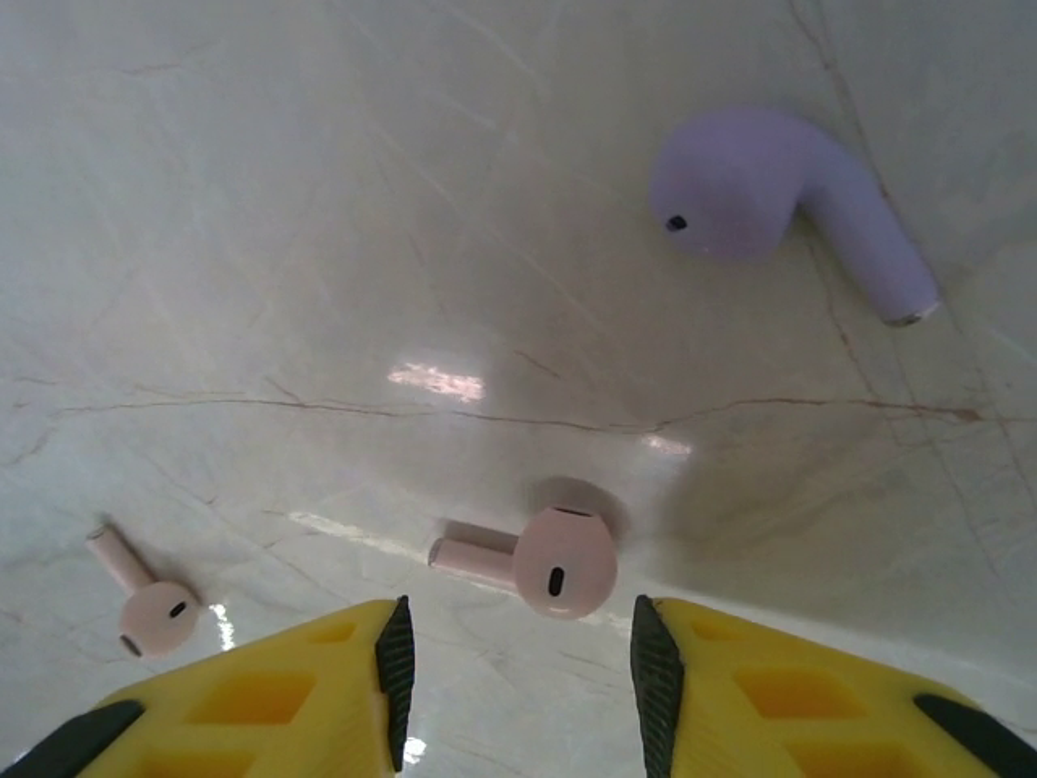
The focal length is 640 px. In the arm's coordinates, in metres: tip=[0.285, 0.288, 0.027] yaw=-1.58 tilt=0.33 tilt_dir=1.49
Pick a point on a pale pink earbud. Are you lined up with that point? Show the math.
Pale pink earbud: pixel (551, 561)
Where the gripper would land: (535, 597)
Gap right in the picture: about 0.001 m
Gap up in the picture: about 0.006 m
Picture right, in the arm's axes = (cos(yaw), sin(yaw)) = (cos(-1.58), sin(-1.58)) = (-0.009, -1.000)
Picture up, in the arm's axes = (-sin(yaw), cos(yaw)) = (1.000, -0.009)
Move = gap right * picture right + gap up * picture up = 0.001 * (-0.009, -1.000) + 0.006 * (1.000, -0.009) = (0.006, -0.001) m
Goal = tip + move = (0.285, 0.288) + (0.006, -0.001) = (0.291, 0.287) m
Distance to move = sqrt(0.006^2 + (-0.001)^2) = 0.006 m
Lined up (within 0.02 m)? 0.006 < 0.02, so yes
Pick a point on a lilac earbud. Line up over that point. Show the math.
Lilac earbud: pixel (762, 185)
Where the gripper would land: (535, 597)
Gap right in the picture: about 0.024 m
Gap up in the picture: about 0.063 m
Picture right, in the arm's axes = (cos(yaw), sin(yaw)) = (cos(-1.58), sin(-1.58)) = (-0.009, -1.000)
Picture up, in the arm's axes = (-sin(yaw), cos(yaw)) = (1.000, -0.009)
Move = gap right * picture right + gap up * picture up = 0.024 * (-0.009, -1.000) + 0.063 * (1.000, -0.009) = (0.063, -0.025) m
Goal = tip + move = (0.285, 0.288) + (0.063, -0.025) = (0.348, 0.263) m
Distance to move = sqrt(0.063^2 + (-0.025)^2) = 0.068 m
Lined up before the move (within 0.02 m)? 0.068 >= 0.02, so no
